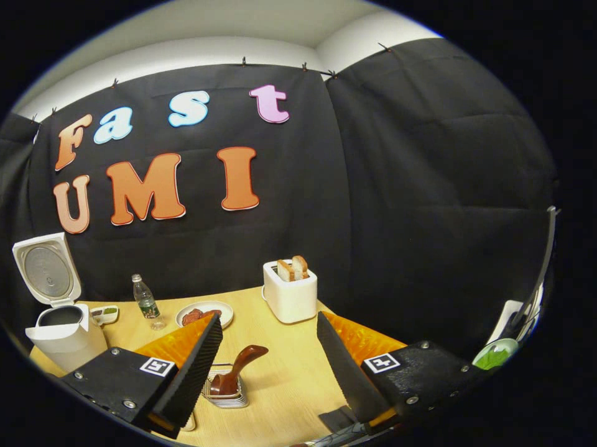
- What depth would a depth sensor at the camera report for the table at (277, 379)?
- Approximately 0.290 metres
- What is the distance between the camera and the point at (239, 166)?
- Approximately 0.785 metres
- Measure how far the point at (278, 177) and the table at (277, 379) are from each other.
- Approximately 0.827 metres
- Distance from camera to the point at (278, 177): does it exceed 0.7 metres?
- Yes
- In the actual world, the point at (436, 250) is how far from the point at (223, 272)?
- Approximately 0.868 metres
- For this photo, is the point at (223, 272) or the point at (316, 288) closer to the camera?
- The point at (316, 288)
- Depth estimate for the point at (303, 346), please.
- Approximately 0.400 metres
- 0.2 metres: is the point at (215, 372) farther than that from the camera?
- Yes
